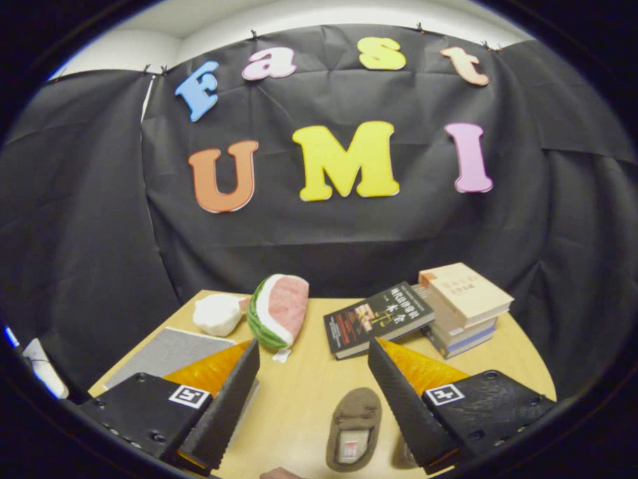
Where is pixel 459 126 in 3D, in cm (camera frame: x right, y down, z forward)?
(53.2, -49.3, 61.8)

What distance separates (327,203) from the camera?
2.592 ft

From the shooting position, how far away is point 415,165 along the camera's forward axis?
2.307 feet

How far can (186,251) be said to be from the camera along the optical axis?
37.49 inches

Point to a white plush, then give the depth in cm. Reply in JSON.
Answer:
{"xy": [219, 313], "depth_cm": 55.2}

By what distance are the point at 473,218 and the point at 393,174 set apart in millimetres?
368

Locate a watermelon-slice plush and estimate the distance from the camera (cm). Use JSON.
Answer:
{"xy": [280, 311], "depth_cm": 52.5}

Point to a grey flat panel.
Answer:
[168,351]

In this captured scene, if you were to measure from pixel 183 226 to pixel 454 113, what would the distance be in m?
1.271

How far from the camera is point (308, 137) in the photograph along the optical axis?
0.744m

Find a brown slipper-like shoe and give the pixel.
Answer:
(354, 428)

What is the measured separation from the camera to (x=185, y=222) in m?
0.888

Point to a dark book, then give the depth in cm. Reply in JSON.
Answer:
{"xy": [378, 318], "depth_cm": 50.4}

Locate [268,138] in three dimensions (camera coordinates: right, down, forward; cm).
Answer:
(-19.4, -44.3, 76.6)

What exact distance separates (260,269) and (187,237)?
1.271ft

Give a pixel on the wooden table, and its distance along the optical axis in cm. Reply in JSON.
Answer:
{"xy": [299, 399], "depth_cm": 34.5}

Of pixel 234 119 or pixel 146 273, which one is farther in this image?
pixel 146 273

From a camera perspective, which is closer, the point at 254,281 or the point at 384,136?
the point at 384,136

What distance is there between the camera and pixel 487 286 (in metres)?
0.453

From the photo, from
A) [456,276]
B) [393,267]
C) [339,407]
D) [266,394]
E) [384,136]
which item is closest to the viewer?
[339,407]

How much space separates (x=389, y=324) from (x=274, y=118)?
876 mm

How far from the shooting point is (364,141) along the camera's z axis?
2.353 feet

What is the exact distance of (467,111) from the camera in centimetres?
59.3
